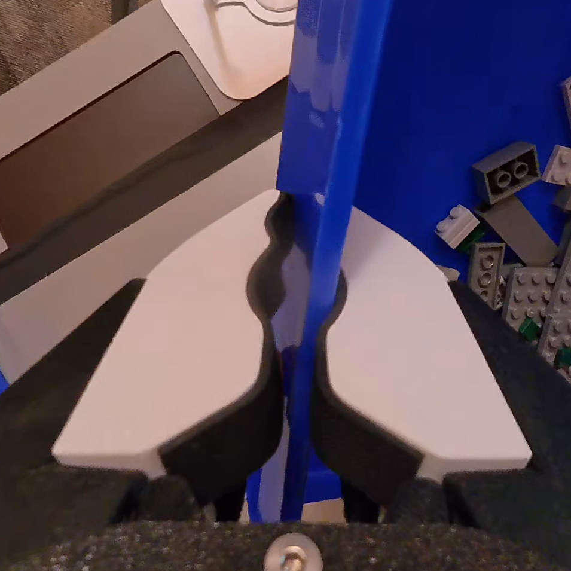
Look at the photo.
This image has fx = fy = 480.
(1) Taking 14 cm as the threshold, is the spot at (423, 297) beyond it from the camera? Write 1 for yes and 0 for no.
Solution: 0
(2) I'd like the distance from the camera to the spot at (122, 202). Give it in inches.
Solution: Its depth is about 19.3 in.
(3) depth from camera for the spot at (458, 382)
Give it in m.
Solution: 0.075 m from the camera.
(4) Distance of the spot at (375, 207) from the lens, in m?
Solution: I'd say 0.185 m.
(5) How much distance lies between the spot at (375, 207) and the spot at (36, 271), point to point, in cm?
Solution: Best guess: 42.5 cm.
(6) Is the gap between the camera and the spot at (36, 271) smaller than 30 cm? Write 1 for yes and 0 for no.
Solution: 0
